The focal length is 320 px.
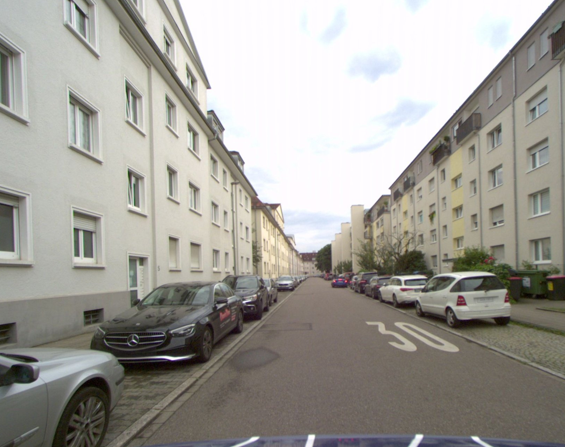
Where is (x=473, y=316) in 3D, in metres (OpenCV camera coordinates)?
(5.20, 2.50, 7.93)

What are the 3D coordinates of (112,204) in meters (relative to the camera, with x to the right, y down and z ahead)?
(-5.20, -0.51, 10.65)

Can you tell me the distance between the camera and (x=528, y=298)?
45.2 ft

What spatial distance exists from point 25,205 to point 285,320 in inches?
309

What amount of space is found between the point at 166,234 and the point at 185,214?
235cm

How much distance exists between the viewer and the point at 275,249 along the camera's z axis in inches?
2159

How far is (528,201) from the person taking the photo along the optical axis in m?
18.2

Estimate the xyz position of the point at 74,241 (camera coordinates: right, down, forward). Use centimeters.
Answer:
(-551, 55, 912)

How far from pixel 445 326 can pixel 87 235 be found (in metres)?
11.0

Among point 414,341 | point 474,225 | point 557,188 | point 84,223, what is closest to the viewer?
point 414,341

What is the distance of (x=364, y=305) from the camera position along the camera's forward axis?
53.4 ft

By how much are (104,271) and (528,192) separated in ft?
71.8

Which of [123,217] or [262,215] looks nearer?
[123,217]

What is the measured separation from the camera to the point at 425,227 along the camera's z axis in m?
35.5

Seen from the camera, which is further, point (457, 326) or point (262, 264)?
point (262, 264)

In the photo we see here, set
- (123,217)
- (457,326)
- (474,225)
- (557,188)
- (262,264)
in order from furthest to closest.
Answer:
(262,264), (474,225), (557,188), (123,217), (457,326)

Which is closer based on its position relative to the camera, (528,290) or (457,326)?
(457,326)

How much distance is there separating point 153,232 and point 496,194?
2189 centimetres

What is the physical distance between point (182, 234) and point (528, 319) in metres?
14.3

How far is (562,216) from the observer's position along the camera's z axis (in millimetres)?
15493

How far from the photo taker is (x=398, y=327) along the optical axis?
928 centimetres

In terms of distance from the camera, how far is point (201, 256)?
18.1m

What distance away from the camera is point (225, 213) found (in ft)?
82.4
